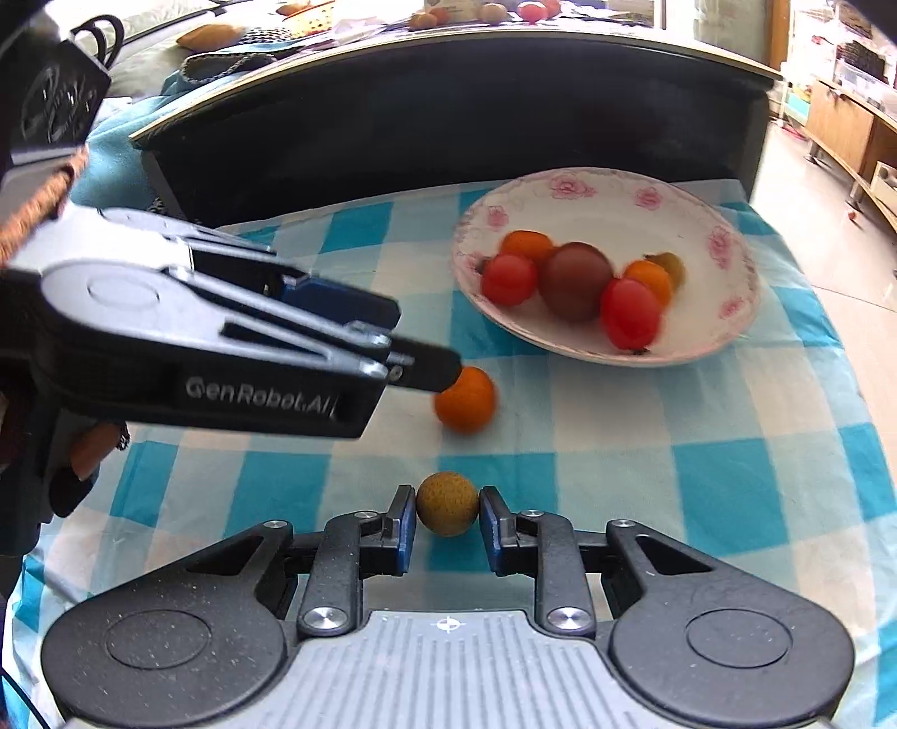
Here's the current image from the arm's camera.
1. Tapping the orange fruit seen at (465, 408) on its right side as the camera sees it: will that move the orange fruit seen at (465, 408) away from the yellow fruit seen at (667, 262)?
yes
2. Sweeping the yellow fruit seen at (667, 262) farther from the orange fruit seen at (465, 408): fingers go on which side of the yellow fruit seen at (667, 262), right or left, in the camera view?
left
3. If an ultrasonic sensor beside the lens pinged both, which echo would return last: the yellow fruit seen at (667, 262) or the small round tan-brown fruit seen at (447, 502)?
the yellow fruit
